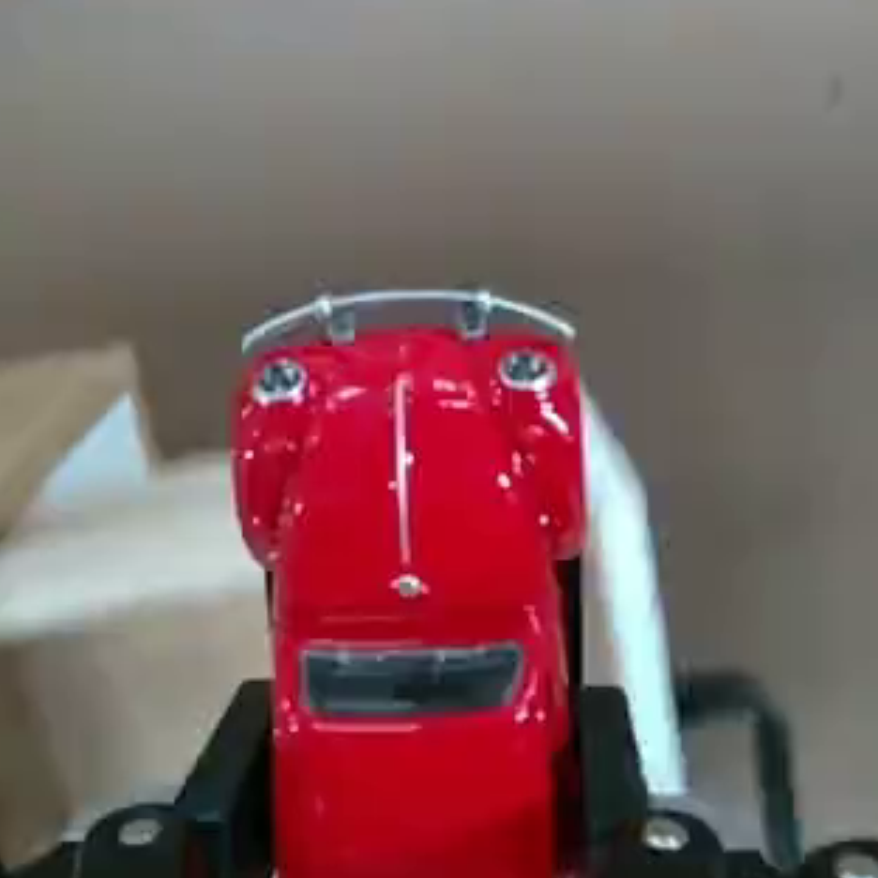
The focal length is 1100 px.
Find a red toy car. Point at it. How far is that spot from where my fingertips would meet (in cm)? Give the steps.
Where the fingertips would meet: pixel (436, 738), depth ≈ 15.6 cm
Red toy car: pixel (412, 454), depth ≈ 12.7 cm
Ahead = object depth − fingertip depth = 12.7 − 15.6 = -2.9 cm
Right of the fingertips ≈ -0.1 cm
Down from the fingertips ≈ -4.2 cm
Distance = √(ahead² + right² + down²) = √((-2.9)² + (-0.1)² + (-4.2)²) = 5.1 cm
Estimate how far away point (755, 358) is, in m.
0.402
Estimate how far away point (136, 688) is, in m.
0.302
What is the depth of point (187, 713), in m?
0.310
